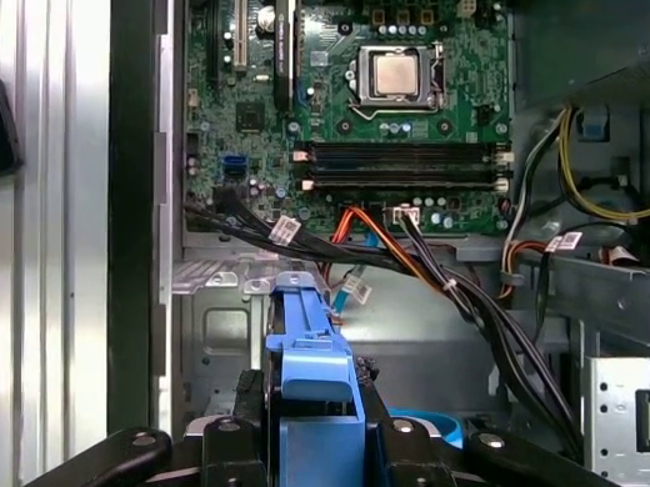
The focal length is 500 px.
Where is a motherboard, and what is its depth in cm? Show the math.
Position in the image: (349, 48)
Edges: (187, 70), (509, 77)
Apparent span = √((509 - 187)² + (77 - 70)²) = 322 px
True span ≈ 24.4 cm
Distance = focal length × true span / apparent span = 500 × 24.4 / 322 = 37.9 cm
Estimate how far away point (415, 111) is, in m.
0.369
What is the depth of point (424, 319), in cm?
38.7
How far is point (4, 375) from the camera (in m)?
0.385
